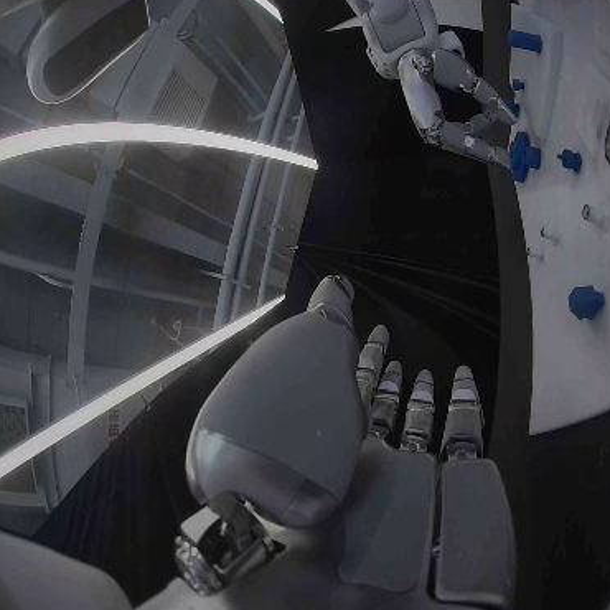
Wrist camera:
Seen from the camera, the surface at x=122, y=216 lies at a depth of 1.531 meters.
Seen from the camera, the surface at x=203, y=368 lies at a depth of 1.112 meters.
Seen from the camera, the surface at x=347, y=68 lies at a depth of 1.075 meters.
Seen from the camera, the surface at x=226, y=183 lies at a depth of 2.217 meters.
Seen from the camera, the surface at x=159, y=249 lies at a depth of 1.912 meters.
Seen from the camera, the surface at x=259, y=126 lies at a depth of 2.747 meters.
